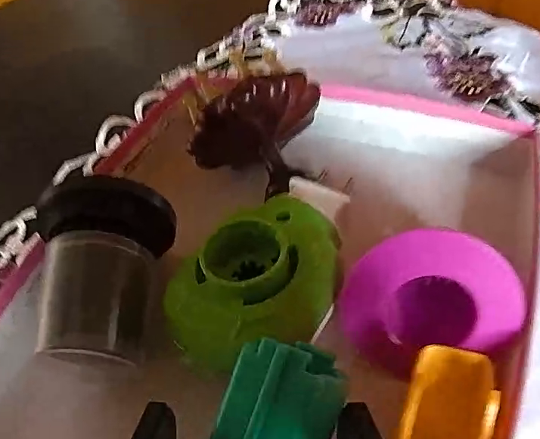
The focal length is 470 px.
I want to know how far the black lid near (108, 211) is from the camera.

Its depth is about 162 millimetres.

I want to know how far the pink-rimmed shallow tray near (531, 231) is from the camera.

Its depth is about 157 millimetres.

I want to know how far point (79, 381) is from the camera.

Its depth is about 167 millimetres.

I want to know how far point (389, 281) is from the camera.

Its depth is about 134 millimetres.

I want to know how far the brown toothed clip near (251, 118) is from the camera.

Its depth is about 191 millimetres.

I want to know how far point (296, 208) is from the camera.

Its depth is about 161 millimetres.

